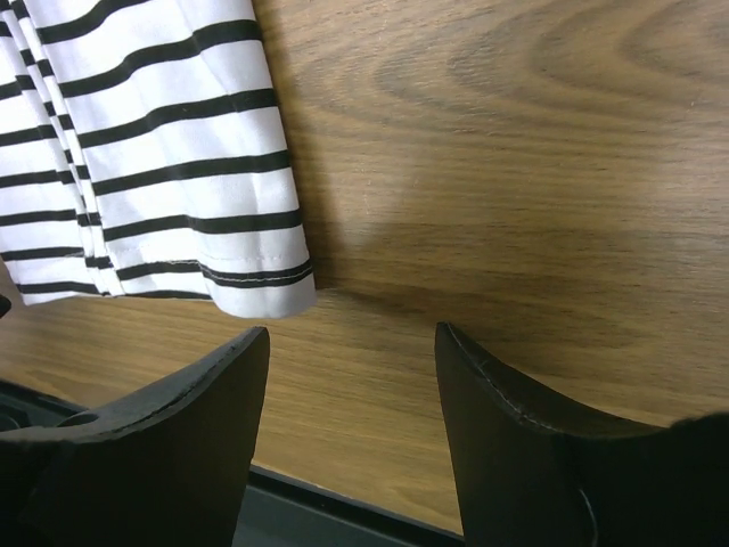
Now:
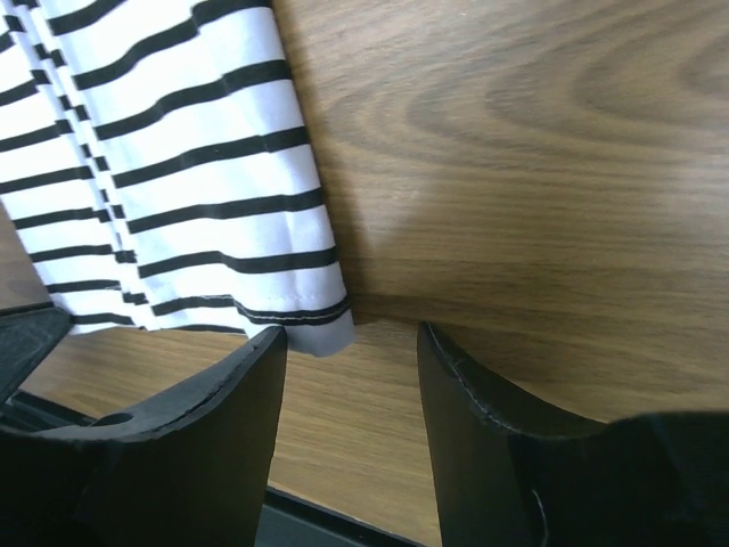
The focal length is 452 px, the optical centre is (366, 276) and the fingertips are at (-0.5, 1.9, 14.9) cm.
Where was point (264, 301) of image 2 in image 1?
[227, 262]
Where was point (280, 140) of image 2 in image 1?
[249, 100]
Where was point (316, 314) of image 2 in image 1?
[278, 275]
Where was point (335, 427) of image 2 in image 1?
[299, 394]
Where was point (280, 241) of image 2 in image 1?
[246, 201]
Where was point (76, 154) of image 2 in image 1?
[39, 112]
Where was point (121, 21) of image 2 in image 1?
out of view
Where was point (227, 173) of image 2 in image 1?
[194, 133]
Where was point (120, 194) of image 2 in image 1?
[85, 154]
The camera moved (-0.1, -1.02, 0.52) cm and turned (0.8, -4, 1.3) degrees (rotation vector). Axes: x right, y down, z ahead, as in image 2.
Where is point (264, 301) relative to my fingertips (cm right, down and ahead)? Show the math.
Match in image 1: (227, 262)
Lens distortion: small
Without the rotation = (227, 262) rotated by (-0.8, 4, -1.3) degrees = (261, 271)
Disparity in y = 271 − 301 = -30 px
Pixels from centre = 271 − 276 = -5 px
Depth = (focal length × move down − pixels from centre × move ahead) / disparity = (452 × (-1.02) − (-5) × 0.52) / (-30) = (-461.04 − (-2.6)) / (-30) = -458.44 / (-30) = 15.3 cm
Right of the camera = (x − centre x) × depth / focal length = (264 − 366) × 15.3 / 452 = -3.5 cm
Down from the camera = (y − centre y) × depth / focal length = (301 − 276) × 15.3 / 452 = 0.8 cm
From the fingertips = (right, down, depth) − fingertips = (-3.5, 0.8, 15.3) − (-0.5, 1.9, 14.9) = (-3.0, -1.1, 0.4) cm
If I closed now, would that point be between the fingertips? maybe
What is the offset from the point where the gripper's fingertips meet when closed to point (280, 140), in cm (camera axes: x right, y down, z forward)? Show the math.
Match in image 1: (249, 100)
Lens distortion: small
Without the rotation = (249, 100) rotated by (-0.8, 4, -1.3) degrees = (279, 112)
Disparity in y = 112 − 140 = -28 px
Pixels from centre = 112 − 276 = -164 px
Depth = (focal length × move down − pixels from centre × move ahead) / disparity = (452 × (-1.02) − (-164) × 0.52) / (-28) = (-461.04 − (-85.28)) / (-28) = -375.76 / (-28) = 13.4 cm
Right of the camera = (x − centre x) × depth / focal length = (280 − 366) × 13.4 / 452 = -2.5 cm
Down from the camera = (y − centre y) × depth / focal length = (140 − 276) × 13.4 / 452 = -4.0 cm
From the fingertips = (right, down, depth) − fingertips = (-2.5, -4.0, 13.4) − (-0.5, 1.9, 14.9) = (-2.0, -5.9, -1.5) cm
If I closed now, would that point be between the fingertips? no
